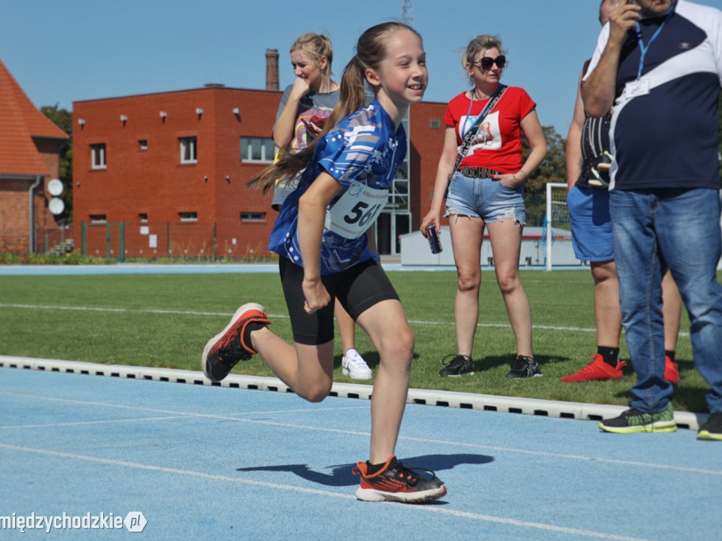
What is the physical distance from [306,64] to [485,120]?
1439 millimetres

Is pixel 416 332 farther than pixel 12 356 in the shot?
Yes

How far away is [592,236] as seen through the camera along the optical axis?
7.77m

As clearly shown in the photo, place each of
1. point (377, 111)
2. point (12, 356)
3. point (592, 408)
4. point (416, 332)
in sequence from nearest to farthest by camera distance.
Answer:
point (377, 111)
point (592, 408)
point (12, 356)
point (416, 332)

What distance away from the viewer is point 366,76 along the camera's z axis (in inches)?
191

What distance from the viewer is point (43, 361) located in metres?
9.91

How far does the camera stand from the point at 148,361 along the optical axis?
9.88 metres

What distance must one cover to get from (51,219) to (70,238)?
2780 mm

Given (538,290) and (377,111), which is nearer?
(377,111)

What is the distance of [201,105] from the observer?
59.8 metres

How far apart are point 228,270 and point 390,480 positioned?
36.0 metres

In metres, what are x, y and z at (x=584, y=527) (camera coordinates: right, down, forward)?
(0.82, 0.95, 4.12)

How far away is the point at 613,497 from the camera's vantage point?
460cm

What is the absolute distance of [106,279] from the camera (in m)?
30.0

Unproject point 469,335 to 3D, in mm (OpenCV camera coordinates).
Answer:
(822, 499, 8519)

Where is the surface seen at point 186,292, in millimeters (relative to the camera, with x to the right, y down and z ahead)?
(-3487, 436, 22271)

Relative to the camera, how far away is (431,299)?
62.2 ft

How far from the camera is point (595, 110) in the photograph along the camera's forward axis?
6.14 m

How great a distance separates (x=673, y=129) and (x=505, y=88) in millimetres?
2694

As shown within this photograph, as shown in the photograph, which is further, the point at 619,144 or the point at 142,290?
the point at 142,290

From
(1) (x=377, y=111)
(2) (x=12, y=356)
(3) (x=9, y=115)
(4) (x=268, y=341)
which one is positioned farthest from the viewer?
(3) (x=9, y=115)

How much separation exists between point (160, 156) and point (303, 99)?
5531 cm

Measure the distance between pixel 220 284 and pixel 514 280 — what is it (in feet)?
60.3
